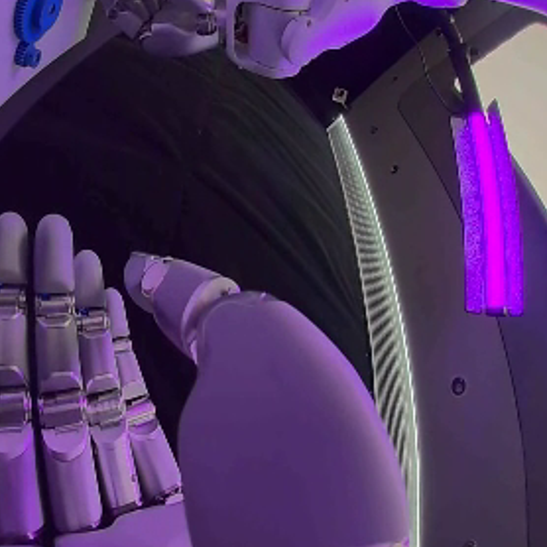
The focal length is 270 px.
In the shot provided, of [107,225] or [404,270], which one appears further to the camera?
[404,270]

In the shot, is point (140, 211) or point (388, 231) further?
point (388, 231)

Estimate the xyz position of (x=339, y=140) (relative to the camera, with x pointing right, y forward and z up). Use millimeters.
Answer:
(655, 2498, 1005)

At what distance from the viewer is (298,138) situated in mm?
1842

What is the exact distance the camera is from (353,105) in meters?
2.603

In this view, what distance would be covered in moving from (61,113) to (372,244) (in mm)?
1726

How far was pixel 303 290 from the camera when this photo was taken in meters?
1.113

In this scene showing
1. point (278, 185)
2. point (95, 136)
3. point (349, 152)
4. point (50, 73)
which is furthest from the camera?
point (349, 152)

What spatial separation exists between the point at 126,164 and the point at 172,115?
0.353 metres

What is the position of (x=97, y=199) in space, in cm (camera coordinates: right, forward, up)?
(-43.0, 57.4, 17.4)

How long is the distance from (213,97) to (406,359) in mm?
1451

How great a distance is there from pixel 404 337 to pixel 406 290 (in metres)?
0.229

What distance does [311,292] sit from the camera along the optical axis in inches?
45.33

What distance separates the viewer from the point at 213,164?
0.994 meters

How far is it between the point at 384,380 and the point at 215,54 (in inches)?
71.02

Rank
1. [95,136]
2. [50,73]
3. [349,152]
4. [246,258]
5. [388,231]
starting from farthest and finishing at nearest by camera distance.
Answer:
[349,152] > [388,231] > [246,258] > [95,136] > [50,73]

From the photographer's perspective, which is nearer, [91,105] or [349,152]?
[91,105]

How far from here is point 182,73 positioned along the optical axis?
1.145 m

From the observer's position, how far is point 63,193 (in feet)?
1.664

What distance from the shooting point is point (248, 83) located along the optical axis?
5.475ft

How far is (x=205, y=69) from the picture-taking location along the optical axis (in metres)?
1.340

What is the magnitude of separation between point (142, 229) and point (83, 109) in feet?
1.336

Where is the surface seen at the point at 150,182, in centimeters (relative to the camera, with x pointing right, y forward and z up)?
(-34.9, 73.0, 23.4)
